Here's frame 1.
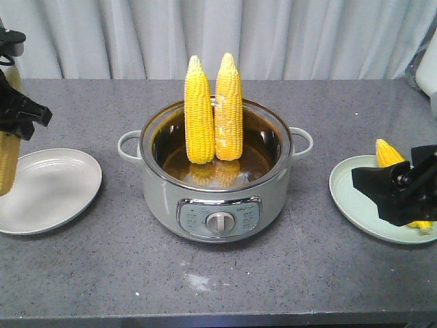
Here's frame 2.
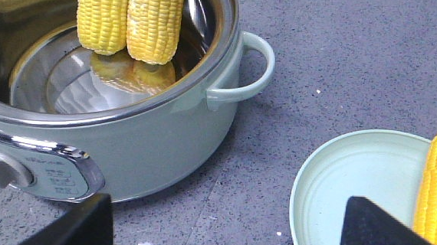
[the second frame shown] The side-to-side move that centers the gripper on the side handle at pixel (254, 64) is 3.2 centimeters right.
